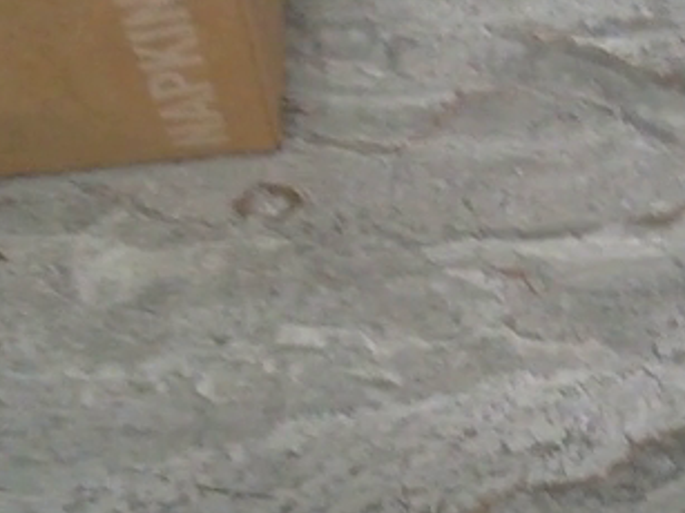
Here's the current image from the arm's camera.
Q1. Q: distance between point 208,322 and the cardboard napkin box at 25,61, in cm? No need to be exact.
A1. 6

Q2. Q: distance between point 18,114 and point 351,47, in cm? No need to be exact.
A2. 8

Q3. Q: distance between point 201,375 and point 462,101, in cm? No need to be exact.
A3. 9

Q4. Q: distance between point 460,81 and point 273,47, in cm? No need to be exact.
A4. 5

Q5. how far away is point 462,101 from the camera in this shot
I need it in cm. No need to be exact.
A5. 21

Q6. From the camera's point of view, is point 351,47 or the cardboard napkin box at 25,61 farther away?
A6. point 351,47

